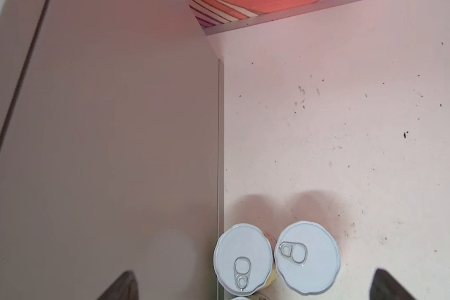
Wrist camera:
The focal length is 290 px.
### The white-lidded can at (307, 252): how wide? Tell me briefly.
Around 7.3 cm, I'd say.

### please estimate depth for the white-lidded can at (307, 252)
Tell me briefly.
I'd estimate 33.5 cm.

